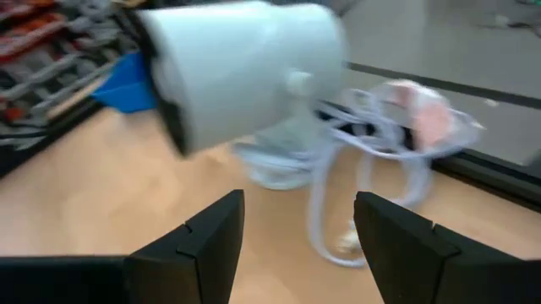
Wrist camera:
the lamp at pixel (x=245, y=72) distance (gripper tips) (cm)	10.4
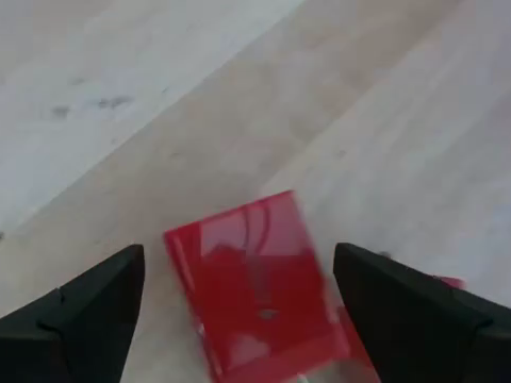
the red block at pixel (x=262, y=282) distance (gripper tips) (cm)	1.1
